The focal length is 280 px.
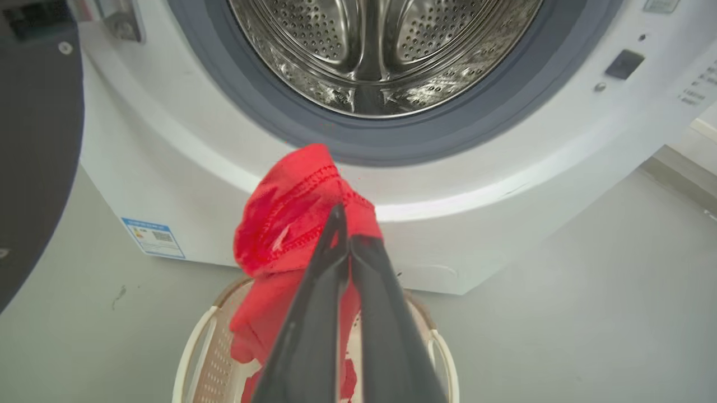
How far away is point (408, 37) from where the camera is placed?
580 millimetres

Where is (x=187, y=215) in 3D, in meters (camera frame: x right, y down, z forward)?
(-0.235, 0.028, 0.381)

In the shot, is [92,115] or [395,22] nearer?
[92,115]

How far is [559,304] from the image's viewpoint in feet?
2.043

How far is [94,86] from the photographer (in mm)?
238

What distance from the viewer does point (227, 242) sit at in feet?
1.409

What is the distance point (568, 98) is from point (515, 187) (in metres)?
0.107

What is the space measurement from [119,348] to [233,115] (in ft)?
1.313

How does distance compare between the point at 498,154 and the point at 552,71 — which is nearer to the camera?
the point at 552,71

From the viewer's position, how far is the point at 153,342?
0.410 metres

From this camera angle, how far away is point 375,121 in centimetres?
36.0

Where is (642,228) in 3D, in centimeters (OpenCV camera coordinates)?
(95.2, 10.8, 87.1)

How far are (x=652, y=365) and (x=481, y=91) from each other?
29.89 inches

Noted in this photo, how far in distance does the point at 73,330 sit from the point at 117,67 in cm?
41.3

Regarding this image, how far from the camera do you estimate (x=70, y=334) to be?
38.9 cm

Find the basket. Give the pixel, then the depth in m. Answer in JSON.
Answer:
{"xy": [193, 359], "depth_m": 0.292}

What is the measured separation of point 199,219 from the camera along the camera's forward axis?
0.386 meters

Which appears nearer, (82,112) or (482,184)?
(82,112)

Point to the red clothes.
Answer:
[291,207]
